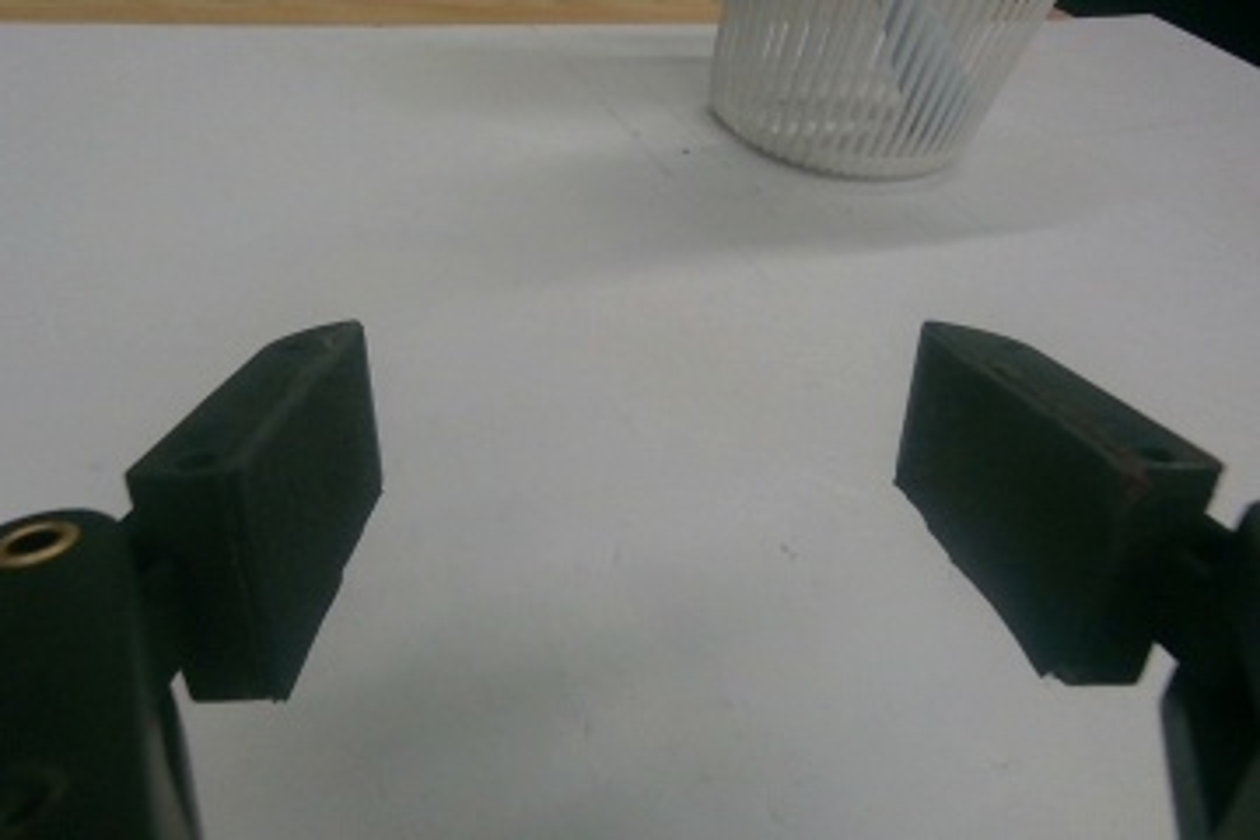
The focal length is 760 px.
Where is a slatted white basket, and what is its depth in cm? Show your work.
Pixel: (855, 82)
Edge pixels: (712, 89), (999, 89)
Size in the image = 999 - 712 = 287 px
Physical size ≈ 12.0 cm
Depth = focal length × physical size / size in the image = 760 × 12.0 / 287 = 31.8 cm
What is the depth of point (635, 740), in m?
0.148
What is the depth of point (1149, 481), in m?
0.073
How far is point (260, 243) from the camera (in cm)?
23.7
